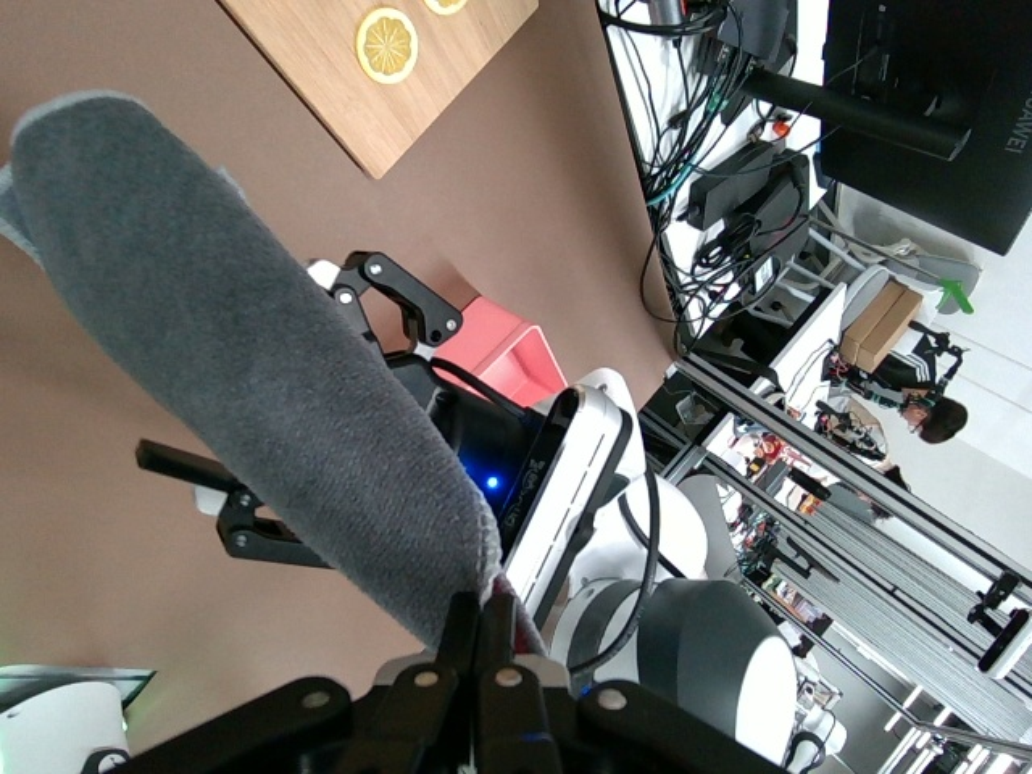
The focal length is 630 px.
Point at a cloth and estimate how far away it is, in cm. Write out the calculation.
Location: (228, 323)
Opposite edges: (183, 422), (326, 297)
Apparent span = √((326 − 183)² + (422 − 297)²) = 190 px
Physical span ≈ 5.2 cm
Distance = focal length × physical span ÷ apparent span = 630 × 5.2 ÷ 190 = 17.2 cm
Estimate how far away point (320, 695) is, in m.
0.109
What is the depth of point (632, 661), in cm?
31.8
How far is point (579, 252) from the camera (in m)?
0.914
